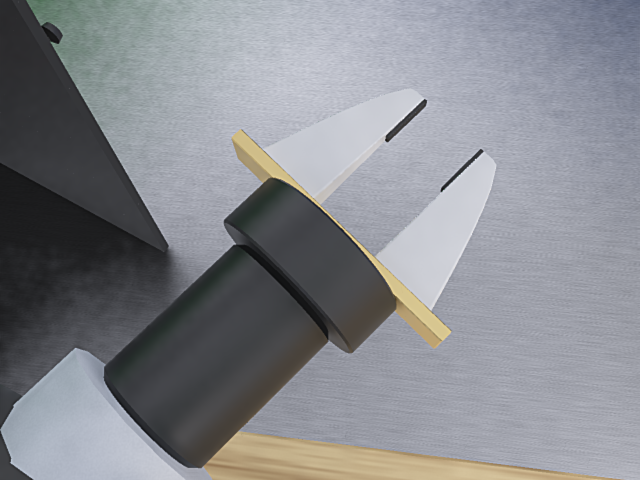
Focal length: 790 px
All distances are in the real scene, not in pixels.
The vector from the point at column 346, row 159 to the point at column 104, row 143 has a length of 0.812 meters.
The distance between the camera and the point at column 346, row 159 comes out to 0.326 meters.
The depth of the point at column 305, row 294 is 0.283 meters.
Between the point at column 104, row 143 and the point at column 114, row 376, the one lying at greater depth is the point at column 104, row 143.
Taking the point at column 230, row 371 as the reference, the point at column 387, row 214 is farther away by 1.098 meters.
